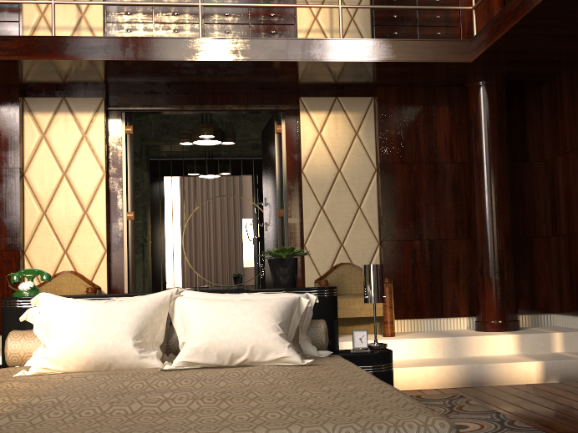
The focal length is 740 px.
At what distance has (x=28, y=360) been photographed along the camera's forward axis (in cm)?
301

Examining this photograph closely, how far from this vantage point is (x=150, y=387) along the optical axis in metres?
2.23

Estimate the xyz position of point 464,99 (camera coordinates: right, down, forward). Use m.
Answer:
(1.40, -0.93, 5.89)

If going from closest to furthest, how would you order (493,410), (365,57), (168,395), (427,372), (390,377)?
1. (168,395)
2. (390,377)
3. (493,410)
4. (427,372)
5. (365,57)

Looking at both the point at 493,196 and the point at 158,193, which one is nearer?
the point at 493,196

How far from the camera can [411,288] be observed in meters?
5.71

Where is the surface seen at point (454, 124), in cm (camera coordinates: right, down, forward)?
(131, -73, 586)

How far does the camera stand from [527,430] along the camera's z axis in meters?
3.21

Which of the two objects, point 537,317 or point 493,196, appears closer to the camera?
point 493,196

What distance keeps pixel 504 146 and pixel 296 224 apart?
1707mm

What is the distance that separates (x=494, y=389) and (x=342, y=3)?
10.6ft

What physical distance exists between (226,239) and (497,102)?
3.22m

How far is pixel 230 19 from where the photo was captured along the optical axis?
19.4ft

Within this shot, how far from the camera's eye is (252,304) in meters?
2.79

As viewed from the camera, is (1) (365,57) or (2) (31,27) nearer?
(1) (365,57)

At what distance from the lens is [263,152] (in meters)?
6.63

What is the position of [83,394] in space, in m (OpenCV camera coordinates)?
(-0.57, 0.49, 2.06)

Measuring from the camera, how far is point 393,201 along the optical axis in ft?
18.9

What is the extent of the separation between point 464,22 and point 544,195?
5.12 ft

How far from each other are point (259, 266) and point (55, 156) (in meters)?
2.64

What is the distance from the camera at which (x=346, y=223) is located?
5794 mm

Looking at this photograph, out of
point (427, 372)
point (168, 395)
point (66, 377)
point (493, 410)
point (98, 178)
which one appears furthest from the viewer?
point (98, 178)

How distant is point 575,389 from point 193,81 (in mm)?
3377
